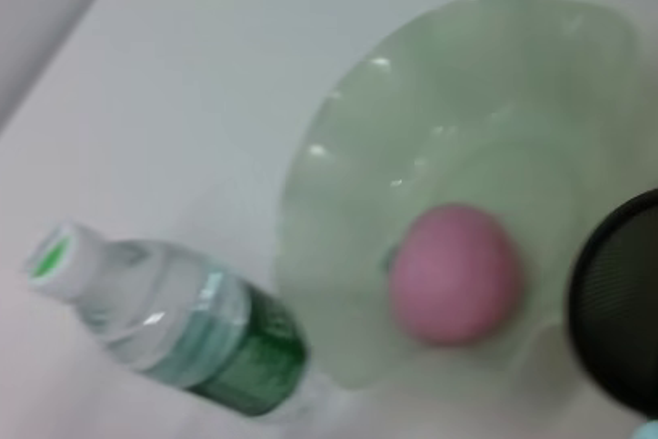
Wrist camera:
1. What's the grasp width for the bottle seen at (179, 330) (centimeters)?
roughly 6.0 centimeters
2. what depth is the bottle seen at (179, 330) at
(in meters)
I'd say 0.441 meters.
